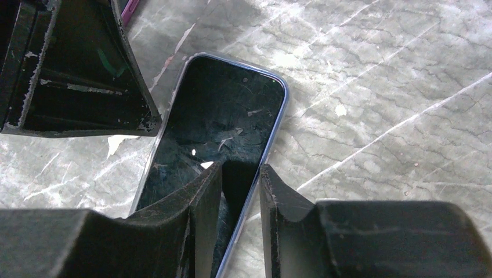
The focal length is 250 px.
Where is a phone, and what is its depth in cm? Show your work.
Pixel: (231, 95)
Edge pixels: (157, 144), (256, 180)
Span in the image = √((256 − 157)² + (180 − 144)²) = 105 px
Real span ≈ 7.0 cm
Depth = focal length × real span / span in the image = 250 × 7.0 / 105 = 16.7 cm
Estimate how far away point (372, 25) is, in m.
0.157
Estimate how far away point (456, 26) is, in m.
0.150
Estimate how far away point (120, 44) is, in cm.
11.8
